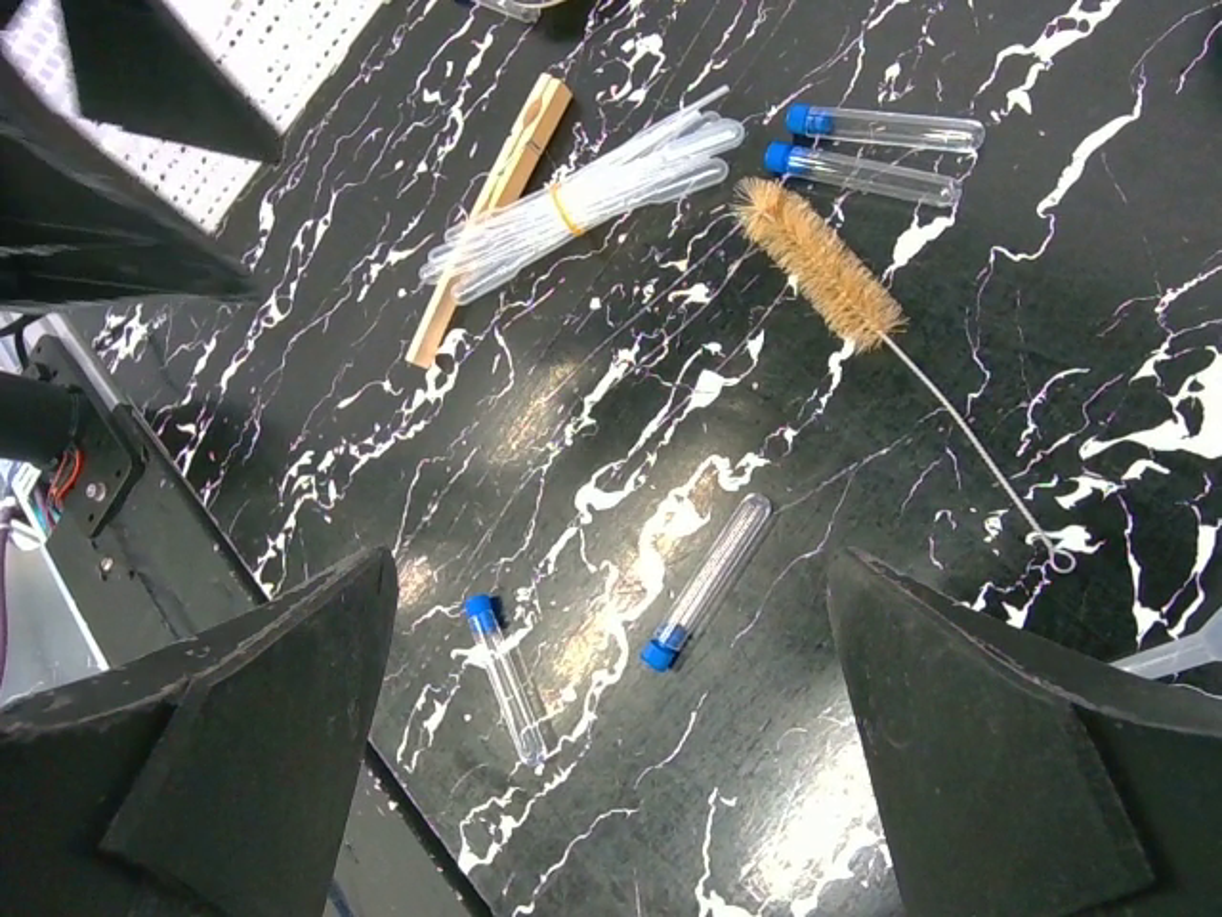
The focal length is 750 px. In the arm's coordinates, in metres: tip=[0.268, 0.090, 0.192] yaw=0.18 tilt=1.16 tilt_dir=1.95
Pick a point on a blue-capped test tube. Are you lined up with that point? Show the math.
Blue-capped test tube: pixel (745, 530)
Spot straight below the gripper: (803, 609)
Offset right in the image ≈ -0.022 m
Offset up in the image ≈ 0.034 m
Image right, in the arm's axes = (cos(yaw), sin(yaw)) = (cos(0.18), sin(0.18)) = (0.984, 0.179)
Image up, in the arm's axes = (-sin(yaw), cos(yaw)) = (-0.179, 0.984)
Move = offset right · image right + offset up · image up = -0.022 · (0.984, 0.179) + 0.034 · (-0.179, 0.984) = (-0.028, 0.030) m
Goal = tip + move = (0.268, 0.090) + (-0.028, 0.030) = (0.240, 0.120) m
Distance to move = √((-0.028)² + 0.030²) = 0.041 m
Lined up (within 0.02 m)? 0.041 ≥ 0.02, so no
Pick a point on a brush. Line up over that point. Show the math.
Brush: pixel (783, 224)
Spot straight below the gripper: (803, 609)
Offset right in the image ≈ 0.007 m (measured in the arm's xy plane; from this camera angle, the point appears left of the landing spot)
Offset up in the image ≈ 0.163 m
Image right, in the arm's axes = (cos(yaw), sin(yaw)) = (cos(0.18), sin(0.18)) = (0.984, 0.179)
Image up, in the arm's axes = (-sin(yaw), cos(yaw)) = (-0.179, 0.984)
Move = offset right · image right + offset up · image up = 0.007 · (0.984, 0.179) + 0.163 · (-0.179, 0.984) = (-0.022, 0.162) m
Goal = tip + move = (0.268, 0.090) + (-0.022, 0.162) = (0.246, 0.252) m
Distance to move = √((-0.022)² + 0.162²) = 0.163 m
Lined up to begin with (within 0.02 m)? 0.163 ≥ 0.02, so no
